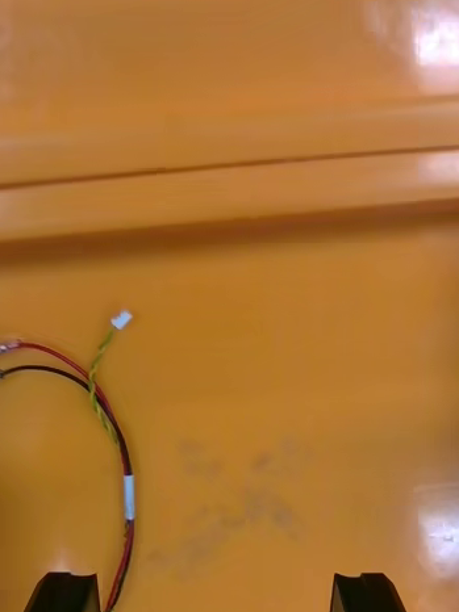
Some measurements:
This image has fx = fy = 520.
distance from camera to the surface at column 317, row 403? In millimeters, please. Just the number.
242
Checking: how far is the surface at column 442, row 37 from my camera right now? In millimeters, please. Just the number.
219
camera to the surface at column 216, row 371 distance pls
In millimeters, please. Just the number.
237
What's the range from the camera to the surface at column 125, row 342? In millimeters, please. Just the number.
232
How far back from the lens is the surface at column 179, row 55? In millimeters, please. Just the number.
213
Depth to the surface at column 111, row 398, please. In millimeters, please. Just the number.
236
